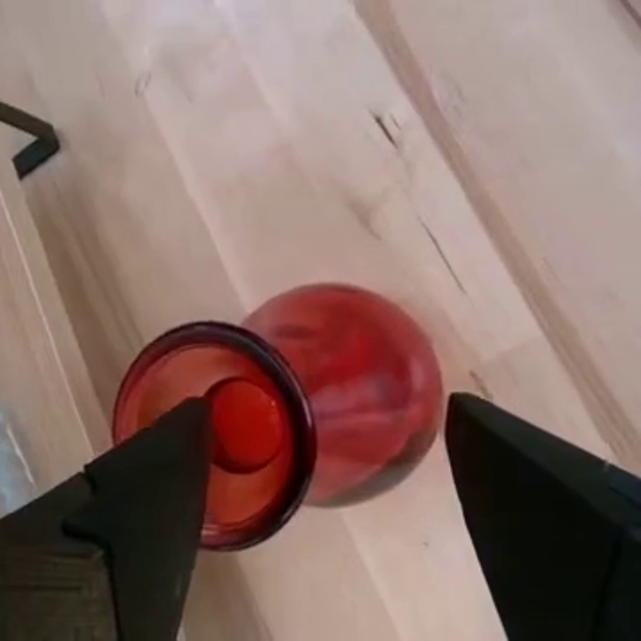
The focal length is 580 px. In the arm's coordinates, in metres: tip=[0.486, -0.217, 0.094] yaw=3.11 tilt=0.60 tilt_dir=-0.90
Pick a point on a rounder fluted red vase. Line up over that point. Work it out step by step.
Rounder fluted red vase: pixel (319, 381)
Spot straight below the gripper: (331, 418)
Gap right in the picture ≈ -0.010 m
Gap up in the picture ≈ 0.007 m
Picture right, in the arm's axes = (cos(yaw), sin(yaw)) = (cos(3.11), sin(3.11)) = (-1.000, 0.032)
Picture up, in the arm's axes = (-sin(yaw), cos(yaw)) = (-0.032, -1.000)
Move = gap right × picture right + gap up × picture up = -0.010 × (-1.000, 0.032) + 0.007 × (-0.032, -1.000) = (0.010, -0.007) m
Target = tip + move = (0.486, -0.217) + (0.010, -0.007) = (0.496, -0.224) m
Length of the move = √(0.010² + (-0.007)²) = 0.012 m
Lined up to begin with (within 0.02 m)? 0.012 < 0.02, so yes
